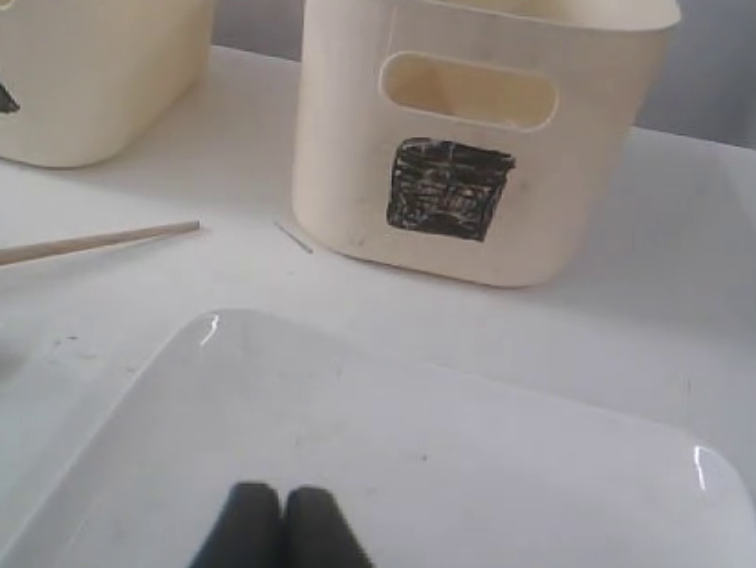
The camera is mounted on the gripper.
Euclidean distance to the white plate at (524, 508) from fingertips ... 9.9 in.
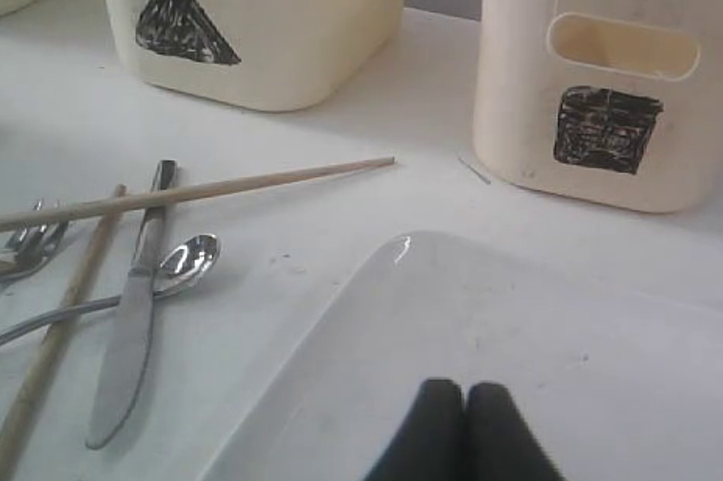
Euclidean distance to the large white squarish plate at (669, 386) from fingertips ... 10.1 in.
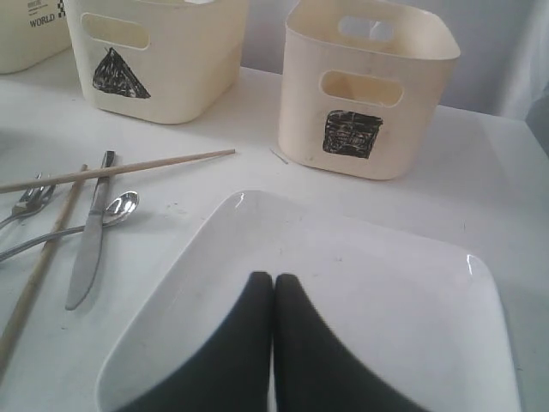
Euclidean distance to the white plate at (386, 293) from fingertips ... 9.6 in.
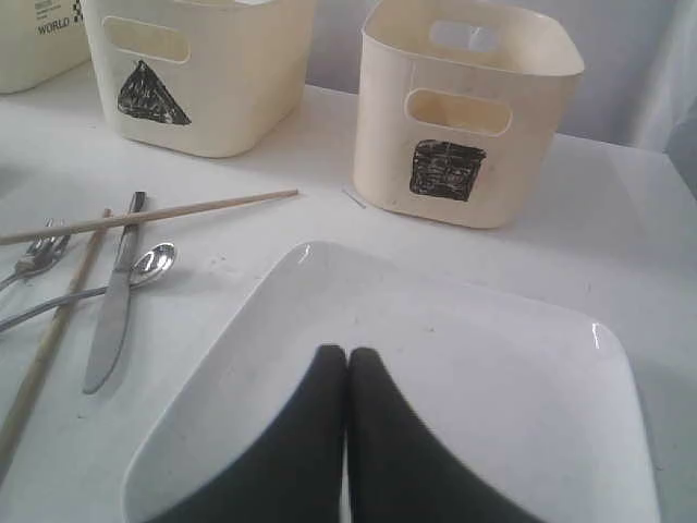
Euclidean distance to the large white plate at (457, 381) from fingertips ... 9.0 in.
